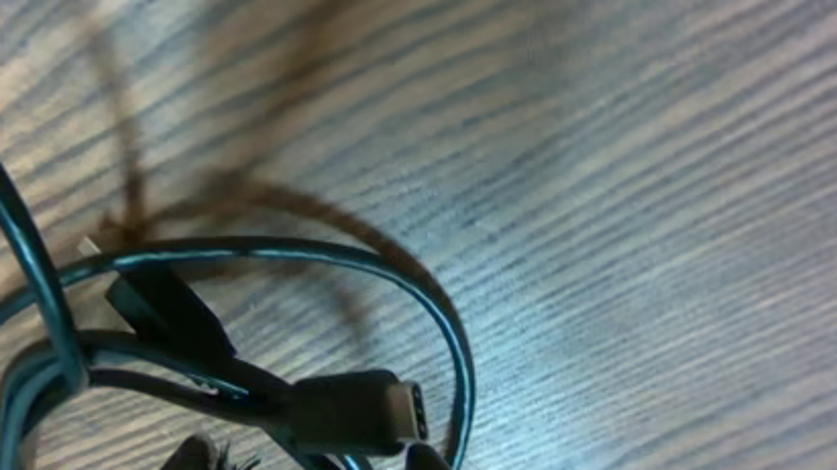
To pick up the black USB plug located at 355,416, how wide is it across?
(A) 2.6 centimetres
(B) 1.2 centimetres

B

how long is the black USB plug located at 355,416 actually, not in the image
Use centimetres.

2.3 centimetres.

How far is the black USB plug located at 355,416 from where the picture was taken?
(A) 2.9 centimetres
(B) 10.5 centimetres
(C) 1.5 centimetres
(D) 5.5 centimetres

B

